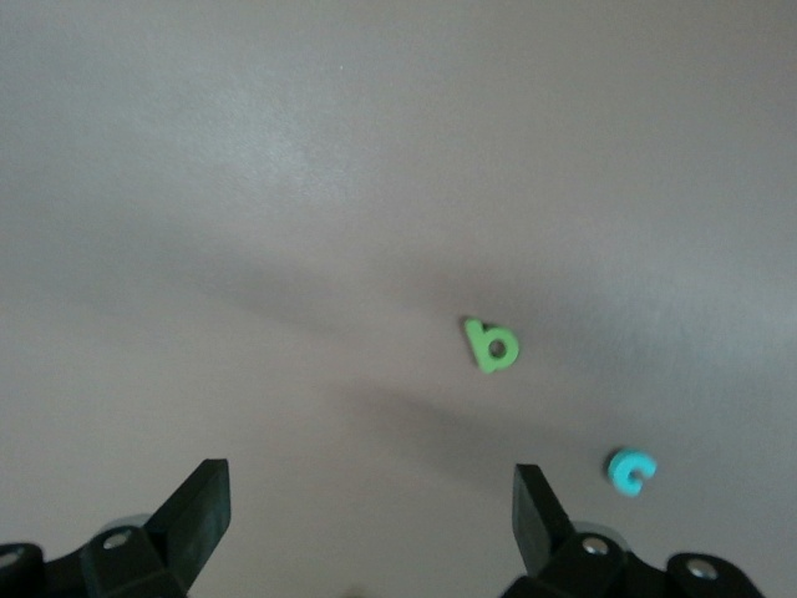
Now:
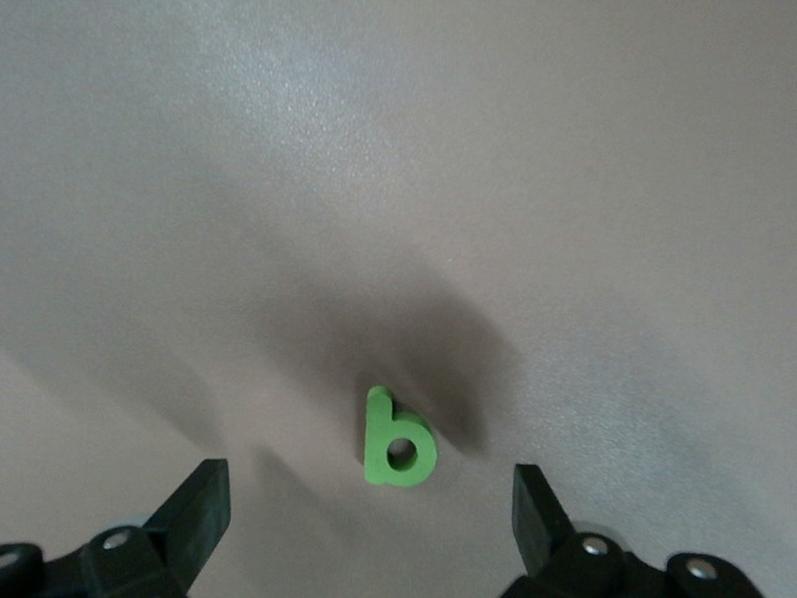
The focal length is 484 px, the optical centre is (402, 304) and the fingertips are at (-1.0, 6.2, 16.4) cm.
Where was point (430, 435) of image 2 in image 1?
[512, 335]
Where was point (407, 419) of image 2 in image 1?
[495, 330]
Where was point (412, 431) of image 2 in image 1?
[500, 335]
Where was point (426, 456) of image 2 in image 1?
[512, 347]
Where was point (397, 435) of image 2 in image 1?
[491, 339]
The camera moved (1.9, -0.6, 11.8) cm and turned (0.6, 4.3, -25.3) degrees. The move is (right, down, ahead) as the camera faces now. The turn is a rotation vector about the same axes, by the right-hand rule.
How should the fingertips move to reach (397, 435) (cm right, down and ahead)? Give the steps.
Same point in image 1: (491, 339)
Lens distortion: small
Corrected for the turn = (491, 339) rotated by (-0.6, -4.3, 25.3) degrees = (431, 370)
Shift in y = 370 − 435 = -65 px
Pixels from centre = 370 − 304 = 66 px
Depth = (focal length × move down − pixels from centre × move ahead) ÷ shift = (484 × (-0.6) − 66 × 11.8) ÷ (-65) = (-290.4 − 778.8) ÷ (-65) = -1069.2 ÷ (-65) = 16.4 cm
Right of the camera = (x − centre x) × depth ÷ focal length = (397 − 402) × 16.4 ÷ 484 = -0.2 cm
Down from the camera = (y − centre y) × depth ÷ focal length = (435 − 304) × 16.4 ÷ 484 = 4.4 cm
Offset = (right, down, depth) − fingertips = (-0.2, 4.4, 16.4) − (-1.0, 6.2, 16.4) = (0.8, -1.8, 0.0) cm
Between the fingers? maybe
